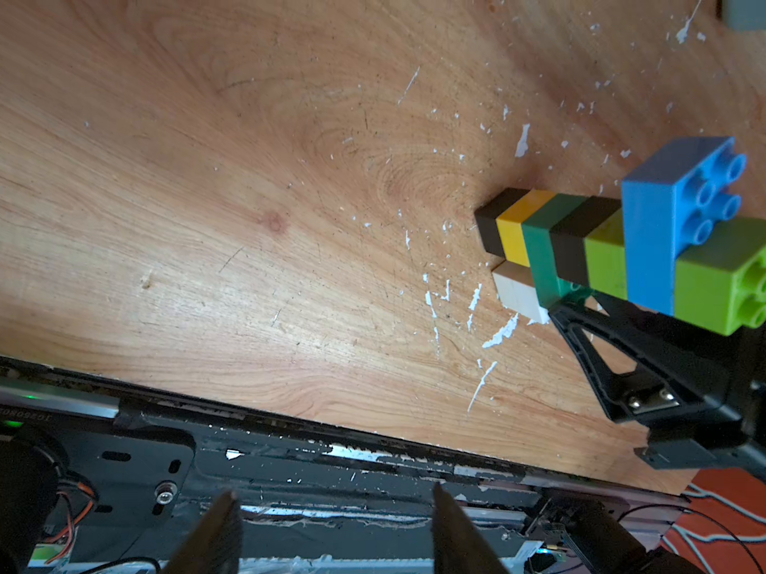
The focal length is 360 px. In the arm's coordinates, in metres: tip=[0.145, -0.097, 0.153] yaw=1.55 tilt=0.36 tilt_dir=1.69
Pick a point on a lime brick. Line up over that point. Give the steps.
Lime brick: at (731, 273)
Where the gripper would land: (249, 302)
Offset right in the image ≈ 0.160 m
Offset up in the image ≈ 0.040 m
Image right, in the arm's axes = (cos(yaw), sin(yaw)) = (cos(1.55), sin(1.55)) = (0.021, 1.000)
Image up, in the arm's axes = (-sin(yaw), cos(yaw)) = (-1.000, 0.021)
Move = offset right × image right + offset up × image up = 0.160 × (0.021, 1.000) + 0.040 × (-1.000, 0.021) = (-0.037, 0.161) m
Target = tip + move = (0.145, -0.097) + (-0.037, 0.161) = (0.108, 0.064) m
Length of the move = √((-0.037)² + 0.161²) = 0.165 m
Lined up already (within 0.02 m)? 0.165 ≥ 0.02, so no
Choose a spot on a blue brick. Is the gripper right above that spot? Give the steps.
Blue brick: at (678, 196)
Where the gripper would land: (249, 302)
Offset right in the image ≈ 0.151 m
Offset up in the image ≈ 0.064 m
Image right, in the arm's axes = (cos(yaw), sin(yaw)) = (cos(1.55), sin(1.55)) = (0.021, 1.000)
Image up, in the arm's axes = (-sin(yaw), cos(yaw)) = (-1.000, 0.021)
Move = offset right × image right + offset up × image up = 0.151 × (0.021, 1.000) + 0.064 × (-1.000, 0.021) = (-0.061, 0.152) m
Target = tip + move = (0.145, -0.097) + (-0.061, 0.152) = (0.084, 0.055) m
Length of the move = √((-0.061)² + 0.152²) = 0.164 m
Lined up (within 0.02 m)? 0.164 ≥ 0.02, so no
